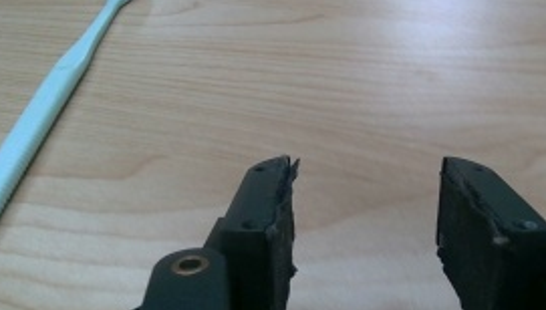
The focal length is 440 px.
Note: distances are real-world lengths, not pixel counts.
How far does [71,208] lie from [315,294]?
0.10 meters

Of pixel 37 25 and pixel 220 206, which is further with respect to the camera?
pixel 37 25

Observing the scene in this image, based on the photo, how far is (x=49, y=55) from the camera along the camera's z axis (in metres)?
0.22

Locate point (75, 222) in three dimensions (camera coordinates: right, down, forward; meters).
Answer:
(-0.070, 0.025, 0.167)

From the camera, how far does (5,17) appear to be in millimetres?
244

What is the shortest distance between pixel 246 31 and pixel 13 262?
0.14 metres

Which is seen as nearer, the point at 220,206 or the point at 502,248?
the point at 502,248

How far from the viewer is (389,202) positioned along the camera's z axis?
156 mm

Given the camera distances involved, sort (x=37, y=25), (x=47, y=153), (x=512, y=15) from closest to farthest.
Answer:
(x=47, y=153)
(x=512, y=15)
(x=37, y=25)

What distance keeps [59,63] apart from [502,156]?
0.20m

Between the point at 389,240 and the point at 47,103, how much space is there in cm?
15.0

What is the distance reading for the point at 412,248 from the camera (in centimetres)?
14.5

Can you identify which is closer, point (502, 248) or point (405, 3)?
point (502, 248)

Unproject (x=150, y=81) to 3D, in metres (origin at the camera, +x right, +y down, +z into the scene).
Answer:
(-0.054, -0.033, 0.206)

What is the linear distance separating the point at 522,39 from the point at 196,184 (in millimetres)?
165

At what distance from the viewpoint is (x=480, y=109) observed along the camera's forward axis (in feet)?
0.58

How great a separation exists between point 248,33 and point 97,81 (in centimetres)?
7.2

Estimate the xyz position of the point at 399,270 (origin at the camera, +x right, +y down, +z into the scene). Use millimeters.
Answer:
(42, 39, 141)

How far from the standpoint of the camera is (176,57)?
213 millimetres

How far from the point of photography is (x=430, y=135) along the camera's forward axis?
0.17m

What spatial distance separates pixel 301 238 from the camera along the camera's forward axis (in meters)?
0.15

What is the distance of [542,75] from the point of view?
18.3 centimetres

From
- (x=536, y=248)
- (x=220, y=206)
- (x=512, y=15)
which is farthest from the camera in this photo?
(x=512, y=15)
